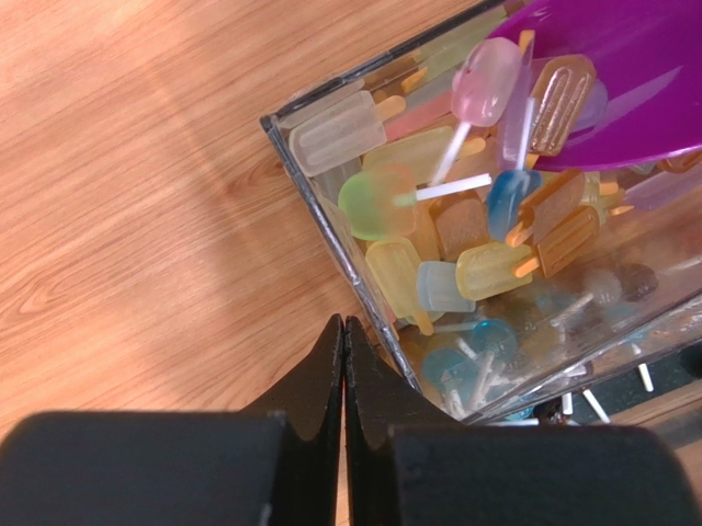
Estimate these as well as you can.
[request] Can you tell how far the candies near (423, 230) is from the camera?
[reply] about 14.5 cm
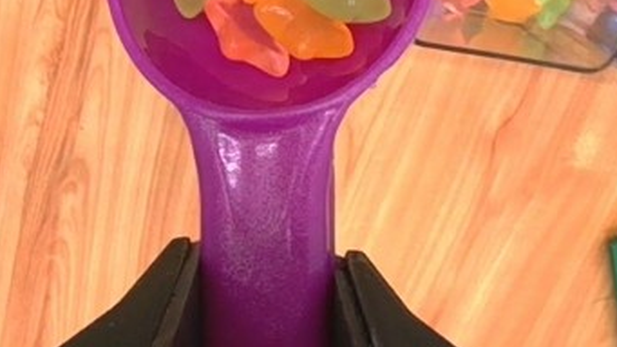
[request] Can you tell how far the purple scoop near (263, 165) is from the camera?
[reply] about 11.8 cm
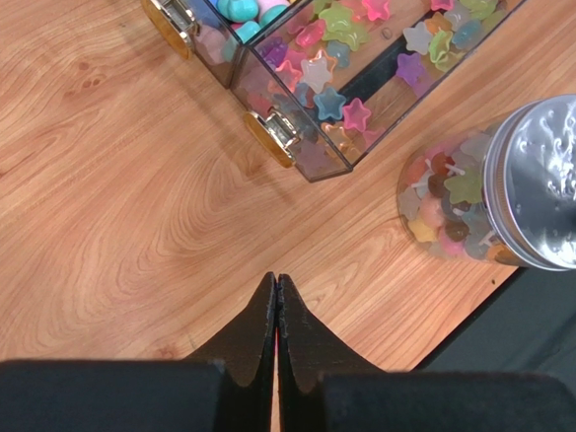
[request] Can you tell how far the surface at (134, 211) is from the camera?
[reply] about 25.2 cm
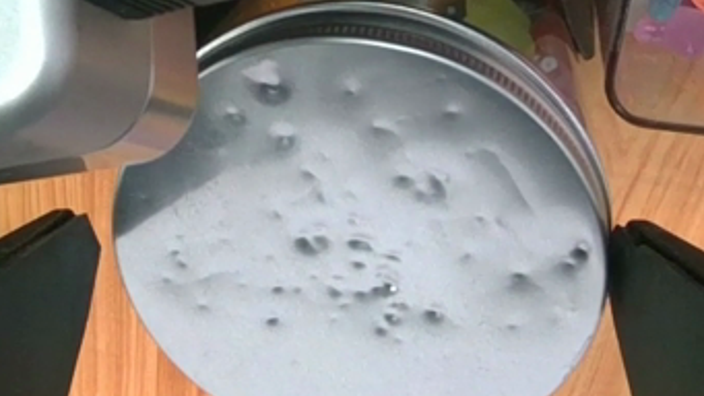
[request] Can you tell how far the surface at (261, 267) is from the camera?
[reply] about 15.3 cm
